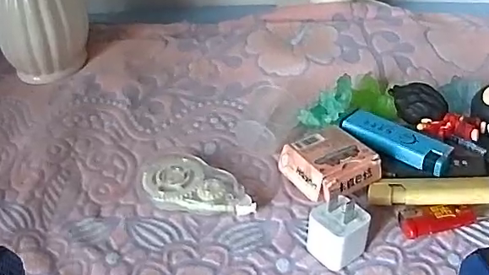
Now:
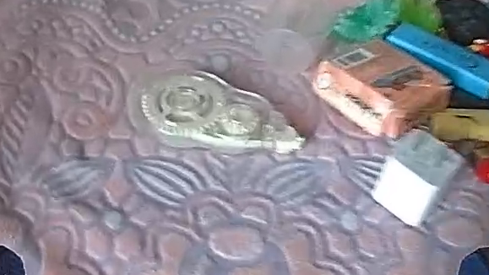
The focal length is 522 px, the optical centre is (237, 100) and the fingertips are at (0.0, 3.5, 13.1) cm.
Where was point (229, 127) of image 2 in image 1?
[202, 196]
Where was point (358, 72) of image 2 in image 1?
[308, 153]
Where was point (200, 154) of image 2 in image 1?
[181, 216]
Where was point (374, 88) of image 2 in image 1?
[314, 164]
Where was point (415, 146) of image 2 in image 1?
[331, 208]
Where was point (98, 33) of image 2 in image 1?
[122, 125]
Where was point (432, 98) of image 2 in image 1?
[362, 171]
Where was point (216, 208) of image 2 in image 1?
[185, 253]
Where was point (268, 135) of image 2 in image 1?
[229, 201]
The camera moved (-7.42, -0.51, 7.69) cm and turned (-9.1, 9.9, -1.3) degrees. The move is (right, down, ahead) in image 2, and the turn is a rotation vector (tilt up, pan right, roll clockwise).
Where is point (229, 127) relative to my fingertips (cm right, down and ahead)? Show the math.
In image 1: (202, 196)
Lens distortion: small
Corrected for the turn = (202, 196) rotated by (9.1, -9.9, 1.3) degrees = (109, 111)
Parallax in x = 109 - 229 = -120 px
Pixels from centre = 109 - 237 = -128 px
Depth = (focal length * move right - pixels from centre * move ahead) / parallax = (522 * (-7.42) - (-128) * 7.69) / (-120) = (-3873.24 - (-984.32)) / (-120) = -2888.92 / (-120) = 24.1 cm
Right of the camera = (x - centre x) * depth / focal length = (229 - 237) * 24.1 / 522 = -0.4 cm
Down from the camera = (y - centre y) * depth / focal length = (127 - 100) * 24.1 / 522 = 1.2 cm
From the fingertips = (right, down, depth) - fingertips = (-0.4, 1.2, 24.1) - (0.0, 3.5, 13.1) = (-0.4, -2.3, 11.0) cm
Would closing now pinch that exact spot? no
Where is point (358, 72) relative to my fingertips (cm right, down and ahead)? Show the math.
In image 1: (308, 153)
Lens distortion: small
Corrected for the turn = (308, 153) rotated by (9.1, -9.9, 1.3) degrees = (217, 70)
Parallax in x = 217 - 358 = -141 px
Pixels from centre = 217 - 237 = -20 px
Depth = (focal length * move right - pixels from centre * move ahead) / parallax = (522 * (-7.42) - (-20) * 7.69) / (-141) = (-3873.24 - (-153.8)) / (-141) = -3719.44 / (-141) = 26.4 cm
Right of the camera: about 6.3 cm
Down from the camera: about -1.4 cm
From the fingertips = (right, down, depth) - fingertips = (6.3, -1.4, 26.4) - (0.0, 3.5, 13.1) = (6.3, -4.9, 13.3) cm
Would closing now pinch that exact spot? no
